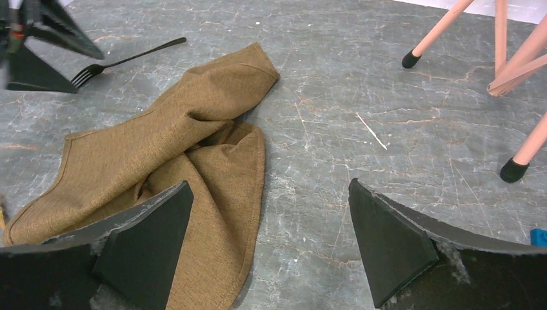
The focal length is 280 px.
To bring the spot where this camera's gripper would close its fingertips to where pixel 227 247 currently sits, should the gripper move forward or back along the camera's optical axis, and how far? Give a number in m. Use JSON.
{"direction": "forward", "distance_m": 0.135}

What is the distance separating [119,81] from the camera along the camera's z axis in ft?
1.565

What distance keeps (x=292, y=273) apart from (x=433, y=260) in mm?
238

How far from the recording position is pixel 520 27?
451 mm

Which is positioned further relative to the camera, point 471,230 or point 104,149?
point 104,149

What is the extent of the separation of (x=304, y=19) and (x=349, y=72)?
16.4cm

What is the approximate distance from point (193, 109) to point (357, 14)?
380mm

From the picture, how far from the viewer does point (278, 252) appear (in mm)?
301

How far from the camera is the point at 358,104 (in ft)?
1.308

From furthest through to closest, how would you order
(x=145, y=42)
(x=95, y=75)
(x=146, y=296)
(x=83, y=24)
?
1. (x=83, y=24)
2. (x=145, y=42)
3. (x=95, y=75)
4. (x=146, y=296)

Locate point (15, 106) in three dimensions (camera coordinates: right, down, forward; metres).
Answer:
(-0.434, -0.083, 0.468)

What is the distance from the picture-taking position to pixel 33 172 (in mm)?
391

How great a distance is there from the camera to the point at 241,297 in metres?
0.282

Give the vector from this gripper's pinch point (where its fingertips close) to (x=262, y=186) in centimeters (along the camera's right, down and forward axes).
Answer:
(-1.0, 1.9, 17.9)

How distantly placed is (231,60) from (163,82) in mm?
120

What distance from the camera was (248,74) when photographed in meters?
0.390

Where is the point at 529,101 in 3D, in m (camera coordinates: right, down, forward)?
(0.348, -0.073, 0.373)

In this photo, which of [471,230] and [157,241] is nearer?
[157,241]

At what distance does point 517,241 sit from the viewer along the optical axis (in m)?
0.284

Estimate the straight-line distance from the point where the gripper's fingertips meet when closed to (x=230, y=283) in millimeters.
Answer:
170

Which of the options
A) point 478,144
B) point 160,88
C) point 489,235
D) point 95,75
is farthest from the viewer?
point 95,75

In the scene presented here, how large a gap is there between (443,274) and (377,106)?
0.356 m

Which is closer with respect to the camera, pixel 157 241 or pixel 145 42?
pixel 157 241

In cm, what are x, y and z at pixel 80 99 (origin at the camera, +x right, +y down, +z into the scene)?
(-31.9, -9.4, 46.2)

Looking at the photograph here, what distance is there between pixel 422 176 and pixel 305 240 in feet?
0.527

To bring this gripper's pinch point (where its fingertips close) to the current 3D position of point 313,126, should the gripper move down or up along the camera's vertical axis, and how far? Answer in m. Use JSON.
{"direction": "up", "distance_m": 0.058}

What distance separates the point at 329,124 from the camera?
38.4 cm
